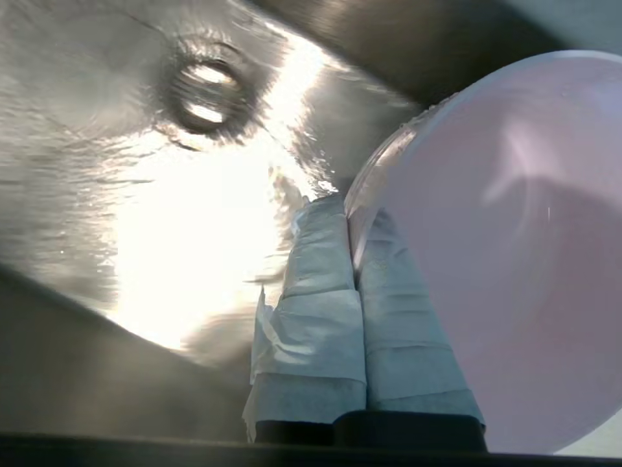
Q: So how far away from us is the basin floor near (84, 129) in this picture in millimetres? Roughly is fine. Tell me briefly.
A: 443 mm or so.
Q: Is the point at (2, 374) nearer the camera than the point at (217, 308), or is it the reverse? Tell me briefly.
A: Going with the point at (2, 374).
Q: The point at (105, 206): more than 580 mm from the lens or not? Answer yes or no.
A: no
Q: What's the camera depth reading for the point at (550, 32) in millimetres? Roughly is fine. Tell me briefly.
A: About 253 mm from the camera.
